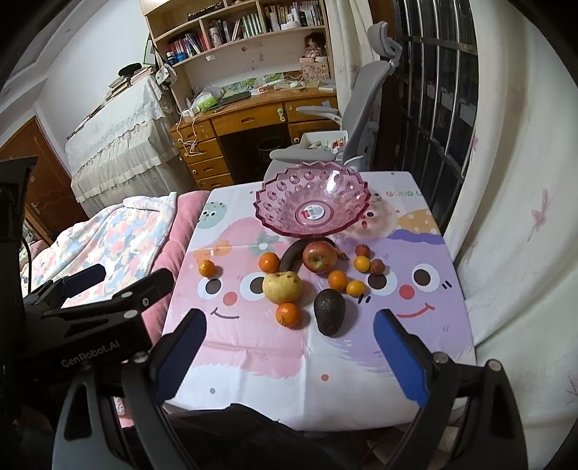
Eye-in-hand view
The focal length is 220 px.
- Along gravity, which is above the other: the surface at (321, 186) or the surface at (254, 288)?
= surface at (321, 186)
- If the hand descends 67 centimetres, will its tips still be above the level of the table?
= No
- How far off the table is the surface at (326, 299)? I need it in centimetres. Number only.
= 5.0
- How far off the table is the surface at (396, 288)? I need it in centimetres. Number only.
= 0.0
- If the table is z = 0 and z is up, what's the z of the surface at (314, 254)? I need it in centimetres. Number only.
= 5.5
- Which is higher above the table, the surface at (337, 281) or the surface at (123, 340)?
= surface at (123, 340)
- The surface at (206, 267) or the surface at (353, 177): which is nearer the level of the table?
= surface at (206, 267)
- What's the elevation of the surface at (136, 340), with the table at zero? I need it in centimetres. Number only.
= 32.7
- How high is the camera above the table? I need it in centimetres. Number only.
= 40.1
